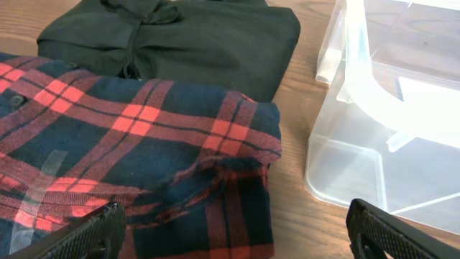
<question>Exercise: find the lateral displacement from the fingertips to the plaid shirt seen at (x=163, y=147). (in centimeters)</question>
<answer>Measured left/right from the fingertips, the plaid shirt seen at (x=163, y=147) sits 5.2 centimeters left.</answer>
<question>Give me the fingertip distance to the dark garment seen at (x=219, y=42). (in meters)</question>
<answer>The dark garment seen at (x=219, y=42) sits 0.210 meters from the gripper's fingertips.</answer>
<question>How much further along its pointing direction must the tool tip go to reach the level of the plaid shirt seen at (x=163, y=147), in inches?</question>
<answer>The forward distance from the fingertips along the approach axis to the plaid shirt seen at (x=163, y=147) is 3.4 inches.</answer>
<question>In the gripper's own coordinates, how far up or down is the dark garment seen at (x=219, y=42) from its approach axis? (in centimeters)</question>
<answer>The TCP, moving up or down in gripper coordinates to center on the dark garment seen at (x=219, y=42), needs to go 4.5 centimeters up.</answer>
